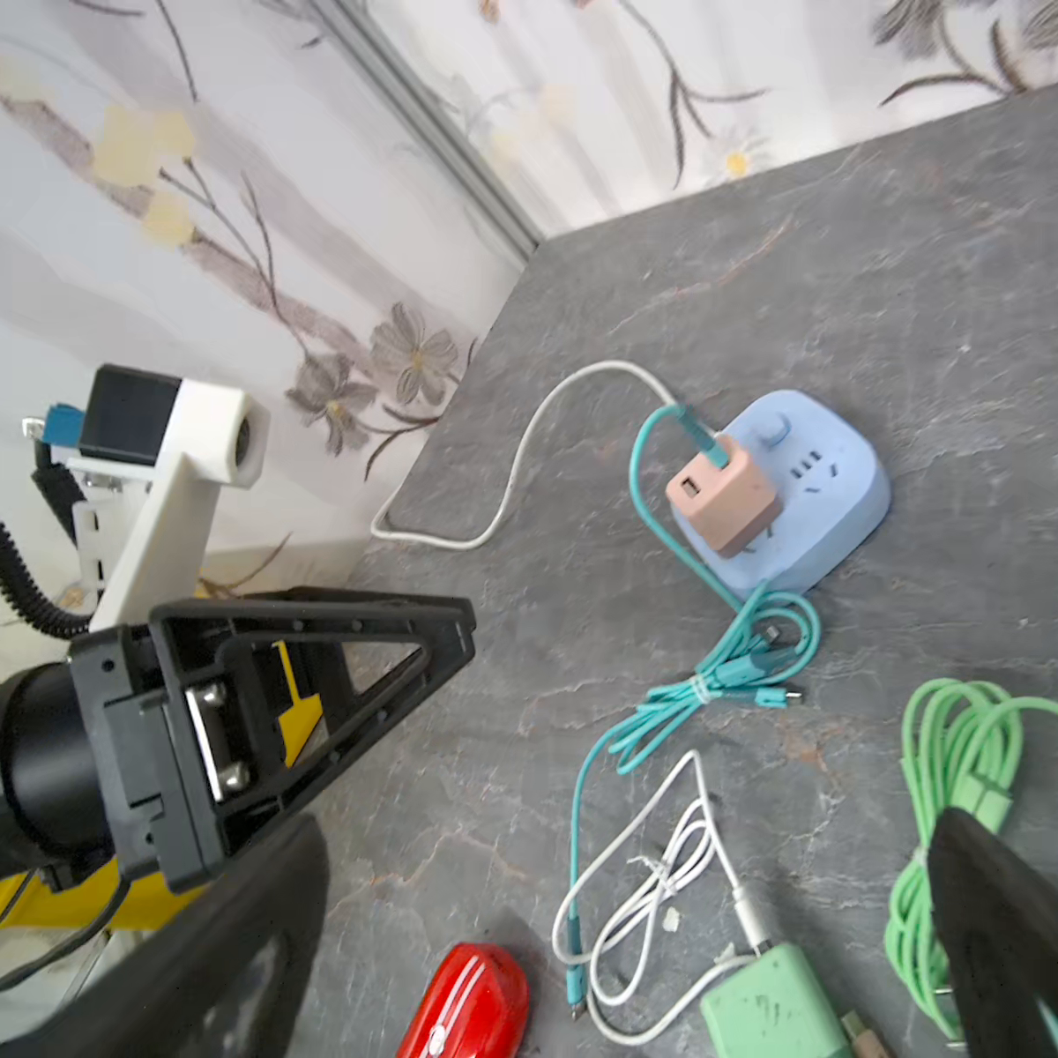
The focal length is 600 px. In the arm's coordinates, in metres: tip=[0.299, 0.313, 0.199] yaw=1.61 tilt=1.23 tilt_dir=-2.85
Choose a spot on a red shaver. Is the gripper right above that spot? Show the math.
Red shaver: pixel (469, 1008)
Where the gripper would land: (917, 952)
Error right in the image ≈ -0.195 m
Error up in the image ≈ -0.013 m
Image right, in the arm's axes = (cos(yaw), sin(yaw)) = (cos(1.61), sin(1.61)) = (-0.039, 0.999)
Image up, in the arm's axes = (-sin(yaw), cos(yaw)) = (-0.999, -0.039)
Move = error right · image right + error up · image up = -0.195 · (-0.039, 0.999) + (-0.013) · (-0.999, -0.039) = (0.021, -0.194) m
New position = tip + move = (0.299, 0.313) + (0.021, -0.194) = (0.320, 0.119) m
Distance to move = √(0.021² + (-0.194)²) = 0.195 m
Lined up (within 0.02 m)? 0.195 ≥ 0.02, so no
